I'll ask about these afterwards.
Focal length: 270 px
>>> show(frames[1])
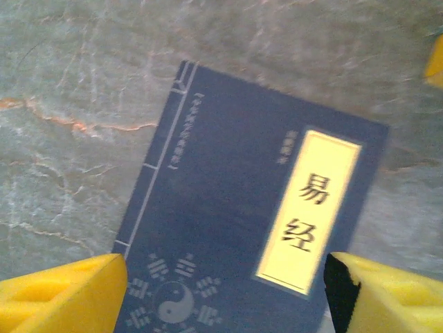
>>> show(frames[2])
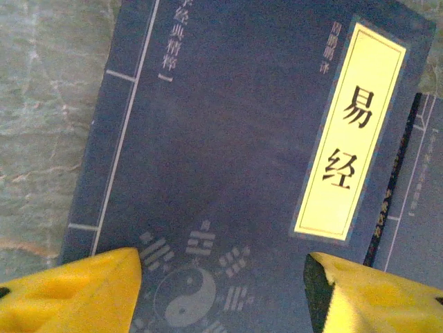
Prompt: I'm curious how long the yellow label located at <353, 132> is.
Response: My estimate is 9.1 cm.

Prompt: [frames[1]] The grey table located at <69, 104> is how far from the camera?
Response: It's 17.6 cm away.

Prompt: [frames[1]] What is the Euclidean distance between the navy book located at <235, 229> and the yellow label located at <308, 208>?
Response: My estimate is 4.7 cm.

